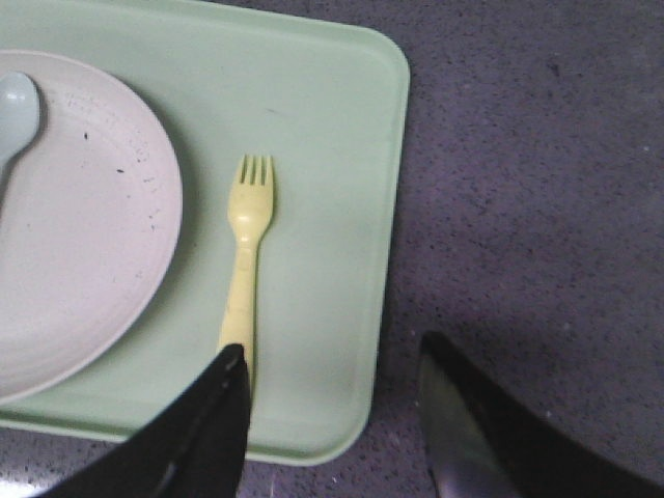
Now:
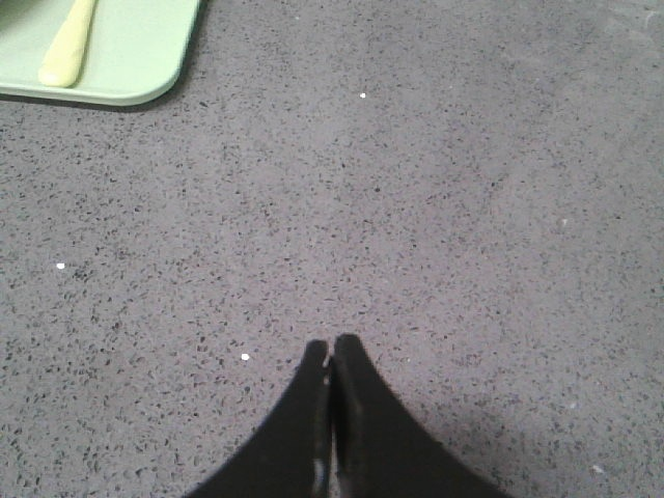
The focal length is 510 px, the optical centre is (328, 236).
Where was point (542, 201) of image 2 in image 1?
out of view
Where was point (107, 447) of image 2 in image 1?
out of view
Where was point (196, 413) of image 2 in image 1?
out of view
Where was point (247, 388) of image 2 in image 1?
out of view
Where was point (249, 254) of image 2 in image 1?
out of view
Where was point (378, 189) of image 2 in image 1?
out of view
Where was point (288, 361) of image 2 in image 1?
out of view
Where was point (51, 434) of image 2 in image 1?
out of view
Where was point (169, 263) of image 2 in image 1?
out of view
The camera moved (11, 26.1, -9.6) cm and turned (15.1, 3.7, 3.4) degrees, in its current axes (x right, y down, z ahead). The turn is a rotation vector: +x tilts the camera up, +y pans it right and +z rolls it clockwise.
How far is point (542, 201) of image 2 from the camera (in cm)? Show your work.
Same point in image 1: out of view, so can't triangulate
Estimated depth ≈ 31.2 cm
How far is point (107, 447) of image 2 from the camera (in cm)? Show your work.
Same point in image 1: out of view, so can't triangulate
Estimated depth ≈ 21.8 cm
